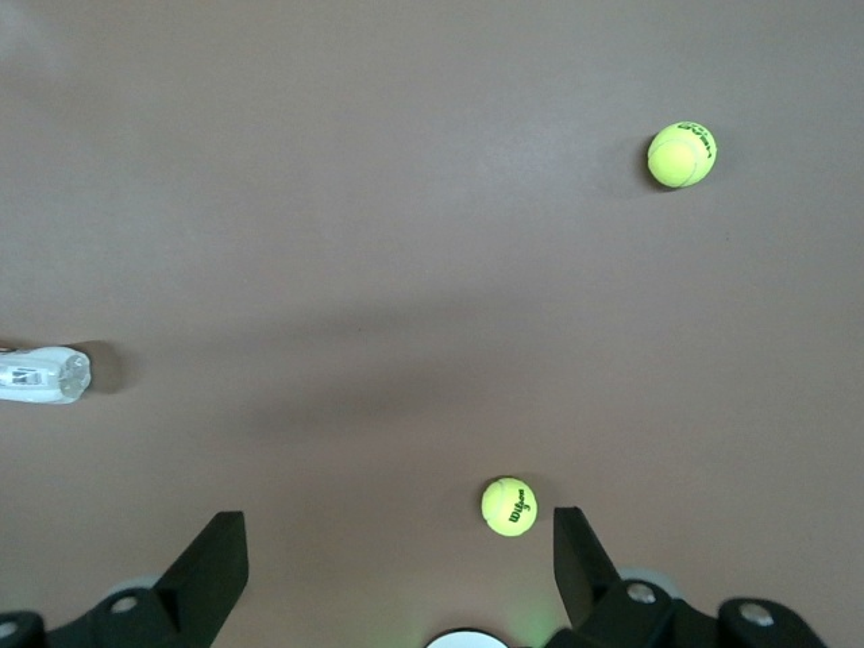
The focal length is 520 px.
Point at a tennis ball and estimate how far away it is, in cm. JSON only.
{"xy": [682, 151], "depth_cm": 52.4}
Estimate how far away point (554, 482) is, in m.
0.67
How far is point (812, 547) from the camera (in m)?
0.66
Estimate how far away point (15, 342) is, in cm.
67.7
